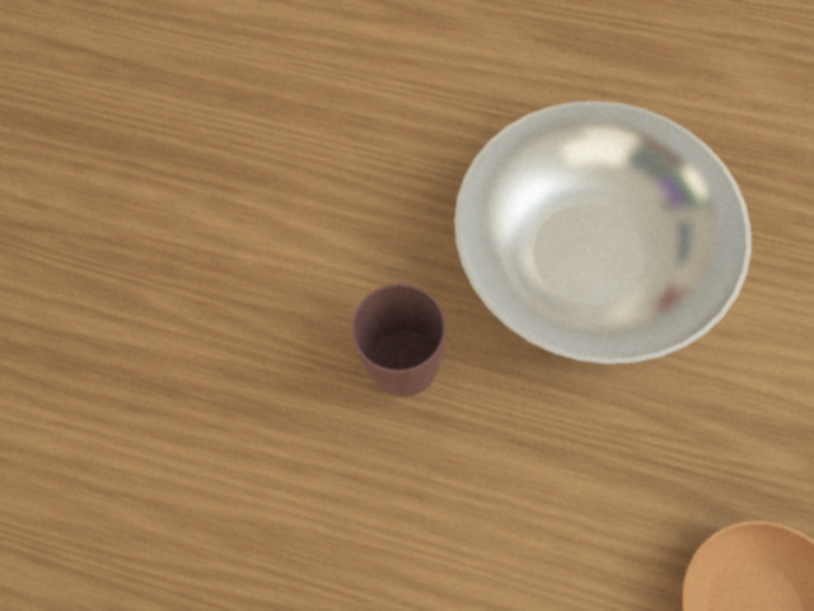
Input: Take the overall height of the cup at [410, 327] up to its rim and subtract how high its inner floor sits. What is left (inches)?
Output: About 2.7 in.
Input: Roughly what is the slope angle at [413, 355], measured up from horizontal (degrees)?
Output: About 0 deg.
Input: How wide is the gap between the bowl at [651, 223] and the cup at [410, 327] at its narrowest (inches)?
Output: About 1.2 in.
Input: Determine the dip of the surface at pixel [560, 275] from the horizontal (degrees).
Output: About 0 deg.
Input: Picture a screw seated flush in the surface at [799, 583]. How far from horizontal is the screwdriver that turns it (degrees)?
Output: About 60 deg.
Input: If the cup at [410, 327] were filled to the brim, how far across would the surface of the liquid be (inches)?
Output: About 2.1 in.
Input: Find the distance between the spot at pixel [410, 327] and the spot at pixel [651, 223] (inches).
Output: About 7.6 in.
